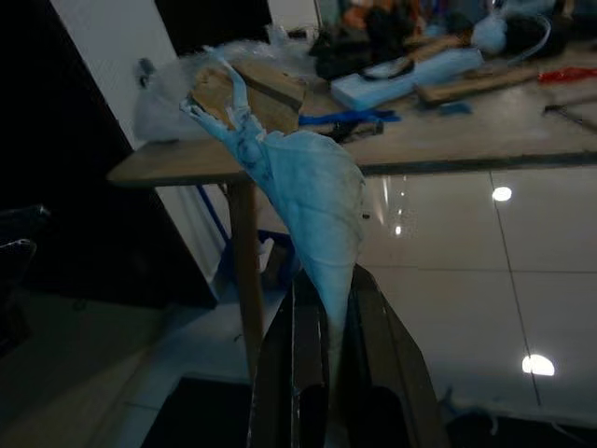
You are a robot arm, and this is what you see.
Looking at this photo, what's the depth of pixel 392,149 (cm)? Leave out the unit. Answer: 37.5
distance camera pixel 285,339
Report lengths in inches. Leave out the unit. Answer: 2.8
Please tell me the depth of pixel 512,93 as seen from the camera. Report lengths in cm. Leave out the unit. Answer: 41.5
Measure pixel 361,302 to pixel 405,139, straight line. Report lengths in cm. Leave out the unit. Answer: 33.7
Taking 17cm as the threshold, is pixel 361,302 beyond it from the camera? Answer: nope
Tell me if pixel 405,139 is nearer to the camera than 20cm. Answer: nope
